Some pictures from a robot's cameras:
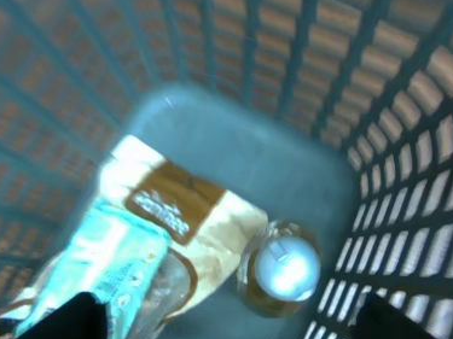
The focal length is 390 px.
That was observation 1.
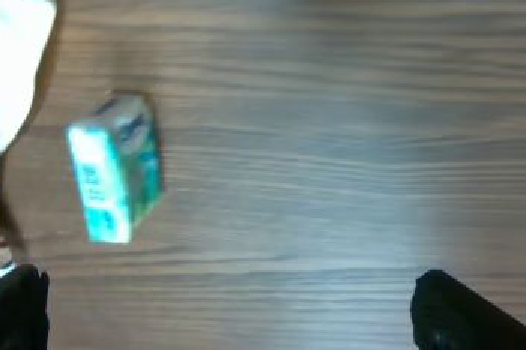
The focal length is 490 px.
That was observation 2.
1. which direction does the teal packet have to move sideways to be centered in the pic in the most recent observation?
Right.
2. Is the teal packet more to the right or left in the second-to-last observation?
Left.
